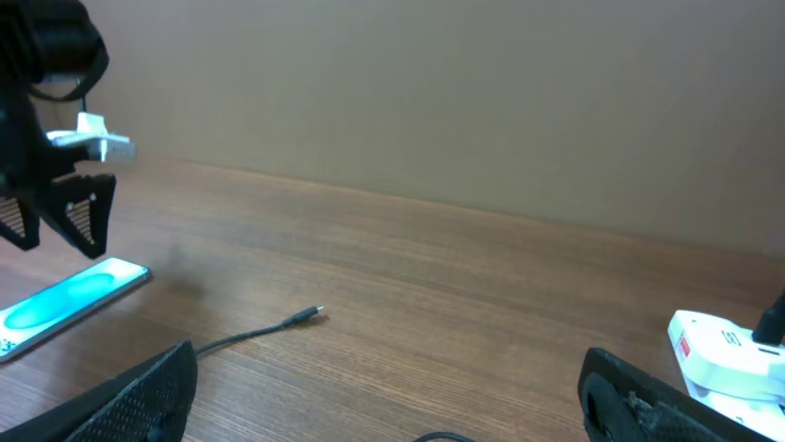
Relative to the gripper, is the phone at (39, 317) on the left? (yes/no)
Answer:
yes
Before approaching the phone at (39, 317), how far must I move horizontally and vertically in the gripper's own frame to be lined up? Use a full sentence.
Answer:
It's 0.322 m left and 0.160 m down in the gripper's frame.
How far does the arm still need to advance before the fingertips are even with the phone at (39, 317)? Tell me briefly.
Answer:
0.218 m along the approach axis.
